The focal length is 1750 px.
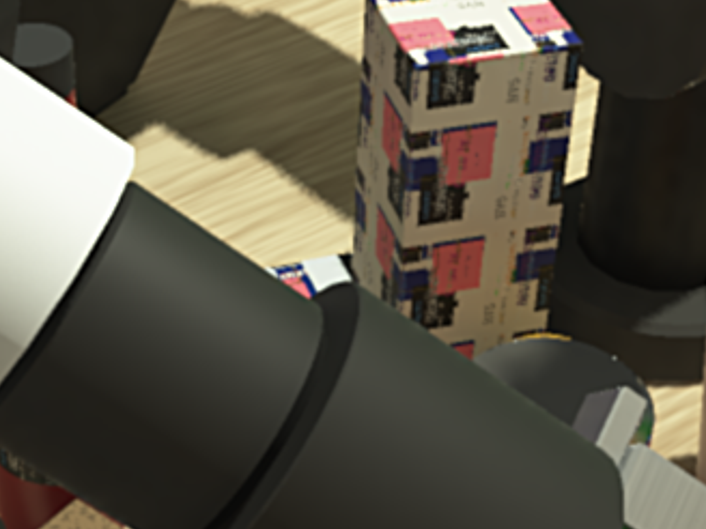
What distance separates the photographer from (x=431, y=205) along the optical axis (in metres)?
0.73

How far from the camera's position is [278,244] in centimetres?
90.8

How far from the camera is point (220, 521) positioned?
290 millimetres

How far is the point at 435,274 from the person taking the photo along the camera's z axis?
29.85 inches

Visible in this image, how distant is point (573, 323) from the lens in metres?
0.83

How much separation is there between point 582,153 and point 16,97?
729 millimetres

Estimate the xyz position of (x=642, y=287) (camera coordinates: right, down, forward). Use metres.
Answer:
(0.136, 0.010, 0.835)

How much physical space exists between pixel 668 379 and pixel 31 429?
585 millimetres

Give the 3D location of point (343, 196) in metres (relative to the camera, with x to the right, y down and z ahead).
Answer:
(-0.005, -0.036, 0.943)

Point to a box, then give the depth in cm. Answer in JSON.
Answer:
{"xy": [463, 153], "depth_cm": 72.2}

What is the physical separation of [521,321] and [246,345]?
515 mm

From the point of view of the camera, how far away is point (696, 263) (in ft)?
2.71

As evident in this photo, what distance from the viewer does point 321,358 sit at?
0.29m

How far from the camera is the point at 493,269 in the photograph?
0.77 metres
